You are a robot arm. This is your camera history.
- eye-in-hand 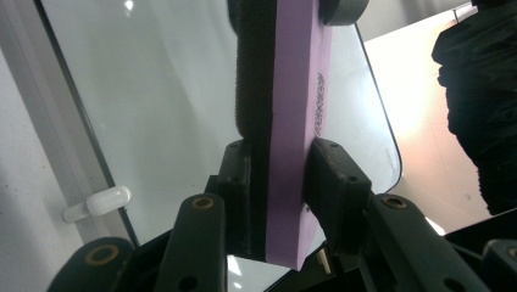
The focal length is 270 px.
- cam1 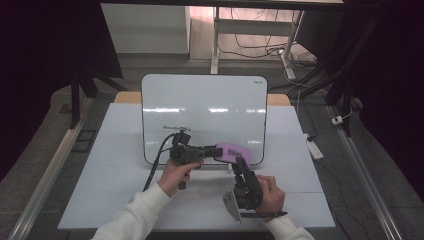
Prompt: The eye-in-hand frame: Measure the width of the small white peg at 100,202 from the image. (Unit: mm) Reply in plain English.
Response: Close to 13 millimetres.

